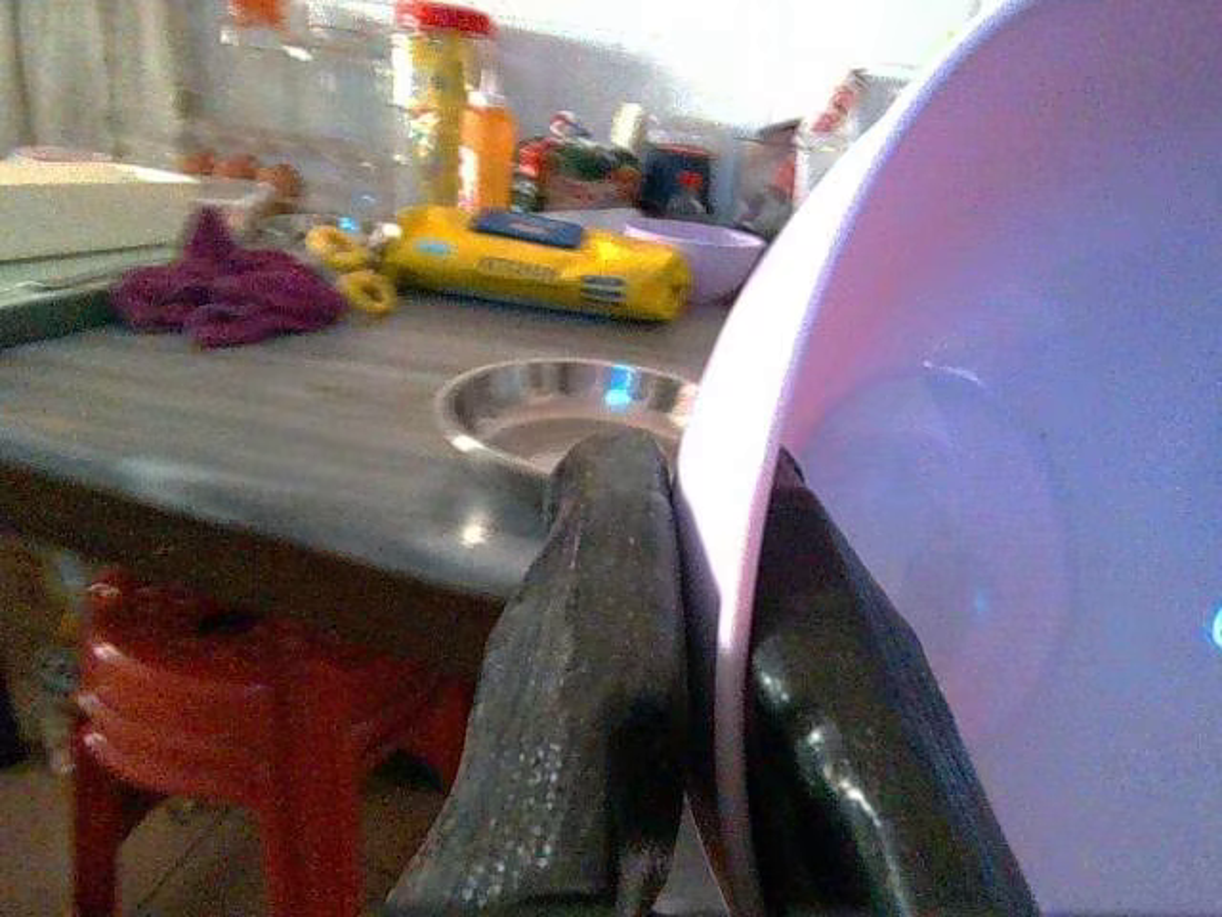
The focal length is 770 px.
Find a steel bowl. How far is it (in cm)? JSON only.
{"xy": [516, 415], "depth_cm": 38.4}
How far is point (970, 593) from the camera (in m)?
0.133
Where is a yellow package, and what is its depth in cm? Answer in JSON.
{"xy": [575, 268], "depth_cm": 59.9}
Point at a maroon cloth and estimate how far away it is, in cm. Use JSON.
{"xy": [226, 295], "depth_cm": 48.0}
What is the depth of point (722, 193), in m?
0.853
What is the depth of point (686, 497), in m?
0.076
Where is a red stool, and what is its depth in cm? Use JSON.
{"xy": [260, 715], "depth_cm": 57.2}
